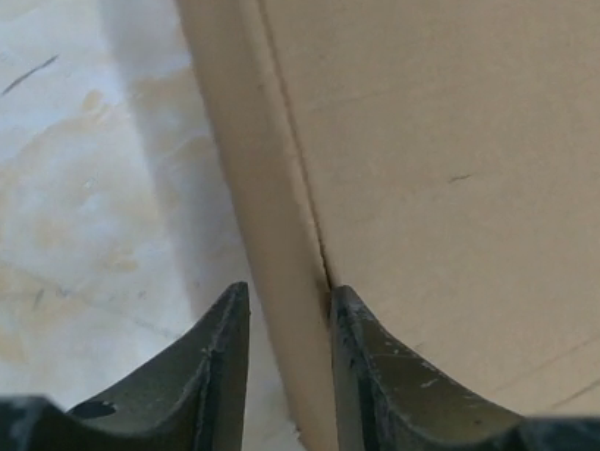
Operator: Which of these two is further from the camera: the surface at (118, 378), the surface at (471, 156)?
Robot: The surface at (118, 378).
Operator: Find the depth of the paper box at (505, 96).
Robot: 16.3 centimetres.
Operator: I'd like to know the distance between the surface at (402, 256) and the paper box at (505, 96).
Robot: 5.4 centimetres.
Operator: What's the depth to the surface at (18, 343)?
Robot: 17.8 centimetres.
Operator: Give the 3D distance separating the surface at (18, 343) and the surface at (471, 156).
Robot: 14.9 centimetres.
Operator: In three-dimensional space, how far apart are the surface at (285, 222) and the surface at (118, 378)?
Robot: 8.3 centimetres.
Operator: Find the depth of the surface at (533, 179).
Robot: 17.0 centimetres.
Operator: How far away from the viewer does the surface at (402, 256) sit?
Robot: 15.9 centimetres.
